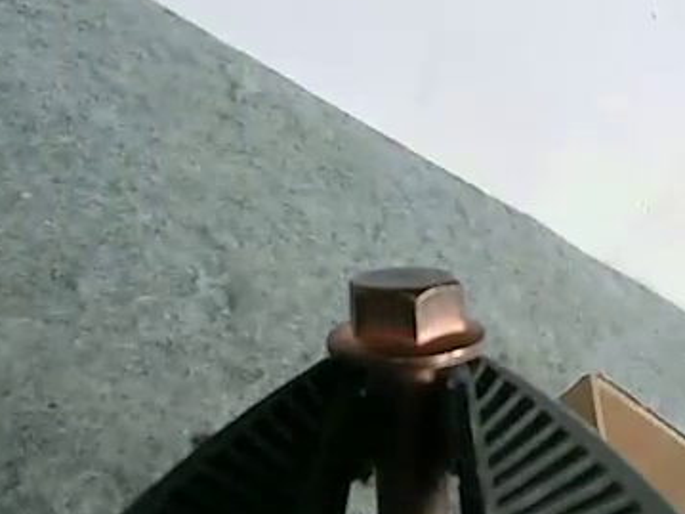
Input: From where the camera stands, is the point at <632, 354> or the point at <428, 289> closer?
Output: the point at <428, 289>
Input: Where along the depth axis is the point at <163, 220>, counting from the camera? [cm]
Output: 36.1 cm
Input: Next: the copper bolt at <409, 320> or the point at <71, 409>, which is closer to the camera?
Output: the copper bolt at <409, 320>
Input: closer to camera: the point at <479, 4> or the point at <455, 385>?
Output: the point at <455, 385>
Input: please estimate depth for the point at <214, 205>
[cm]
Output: 39.3 cm
